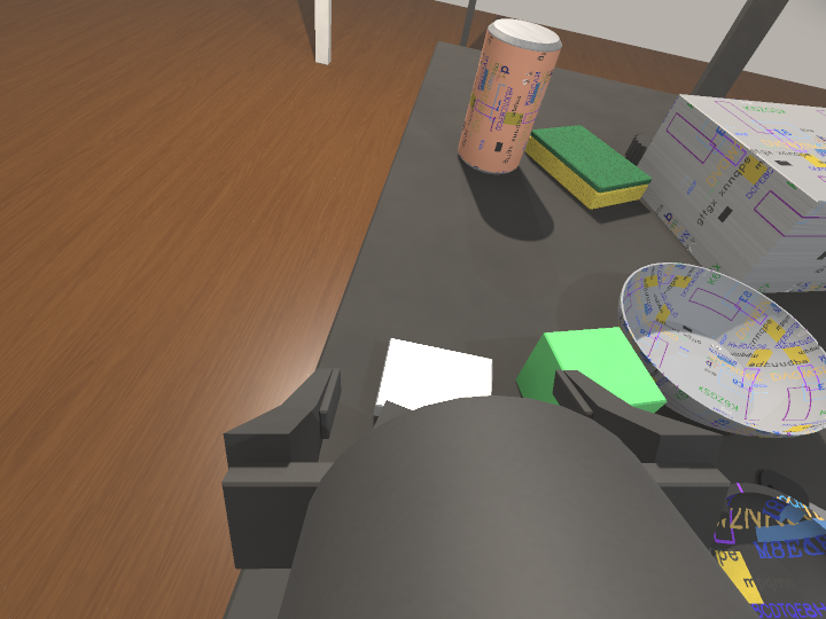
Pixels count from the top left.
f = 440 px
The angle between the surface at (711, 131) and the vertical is 0°.
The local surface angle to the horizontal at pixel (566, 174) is 89°.
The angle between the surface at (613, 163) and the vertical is 90°.
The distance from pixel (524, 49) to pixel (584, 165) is 13.1 centimetres.
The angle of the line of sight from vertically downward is 43°.
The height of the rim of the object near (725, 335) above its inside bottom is 3.7 centimetres.
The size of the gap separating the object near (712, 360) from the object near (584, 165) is 12.1 centimetres.
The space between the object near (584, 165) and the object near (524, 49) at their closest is 2.0 centimetres.
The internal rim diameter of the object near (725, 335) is 13.3 centimetres.
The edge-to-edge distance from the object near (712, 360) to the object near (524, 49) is 18.1 centimetres.
